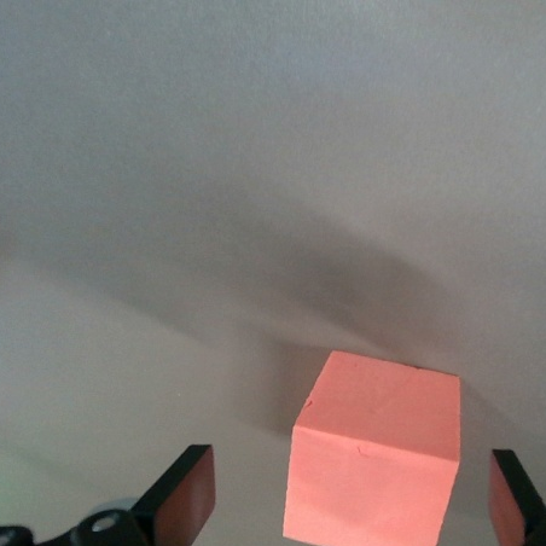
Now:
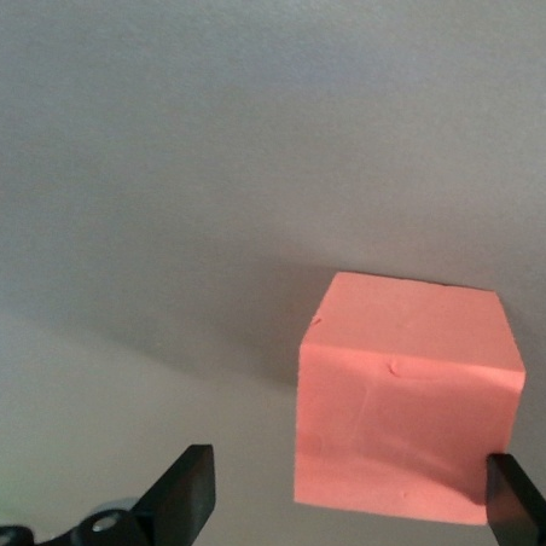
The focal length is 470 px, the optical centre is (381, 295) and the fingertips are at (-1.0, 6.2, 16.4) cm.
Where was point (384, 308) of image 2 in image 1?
[363, 392]
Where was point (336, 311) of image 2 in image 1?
[325, 393]
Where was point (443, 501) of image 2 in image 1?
out of view
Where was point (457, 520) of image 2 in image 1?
out of view
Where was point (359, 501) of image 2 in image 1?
[333, 542]
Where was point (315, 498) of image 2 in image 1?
[300, 535]
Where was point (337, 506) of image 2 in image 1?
[316, 543]
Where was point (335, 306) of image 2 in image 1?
[325, 388]
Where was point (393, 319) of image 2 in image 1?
[368, 404]
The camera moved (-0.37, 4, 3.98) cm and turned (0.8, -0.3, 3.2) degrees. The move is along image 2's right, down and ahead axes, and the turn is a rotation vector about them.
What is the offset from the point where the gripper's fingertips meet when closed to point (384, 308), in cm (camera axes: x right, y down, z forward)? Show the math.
In image 1: (363, 392)
Lens distortion: small
With the camera's turn undone = (363, 392) rotated by (-0.8, 0.3, -3.2) degrees = (371, 400)
Parallax in y = 400 - 308 = 92 px
Pixels from centre = 400 - 295 = 105 px
Depth = (focal length * move down - pixels from centre * move ahead) / parallax = (470 * 4 - 105 * 3.98) / 92 = (1880 - 417.9) / 92 = 1462.1 / 92 = 15.9 cm
Right of the camera = (x - centre x) * depth / focal length = (384 - 381) * 15.9 / 470 = 0.1 cm
Down from the camera = (y - centre y) * depth / focal length = (308 - 295) * 15.9 / 470 = 0.4 cm
From the fingertips = (right, down, depth) - fingertips = (0.1, 0.4, 15.9) - (-1.0, 6.2, 16.4) = (1.1, -5.8, -0.5) cm
Between the fingers? no
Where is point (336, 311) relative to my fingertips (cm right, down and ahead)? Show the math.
In image 1: (325, 393)
Lens distortion: small
With the camera's turn undone = (325, 393) rotated by (-0.8, 0.3, -3.2) degrees = (333, 403)
Parallax in y = 403 - 311 = 92 px
Pixels from centre = 403 - 295 = 108 px
Depth = (focal length * move down - pixels from centre * move ahead) / parallax = (470 * 4 - 108 * 3.98) / 92 = (1880 - 429.84) / 92 = 1450.16 / 92 = 15.8 cm
Right of the camera = (x - centre x) * depth / focal length = (336 - 381) * 15.8 / 470 = -1.5 cm
Down from the camera = (y - centre y) * depth / focal length = (311 - 295) * 15.8 / 470 = 0.5 cm
From the fingertips = (right, down, depth) - fingertips = (-1.5, 0.5, 15.8) - (-1.0, 6.2, 16.4) = (-0.5, -5.7, -0.6) cm
Between the fingers? no
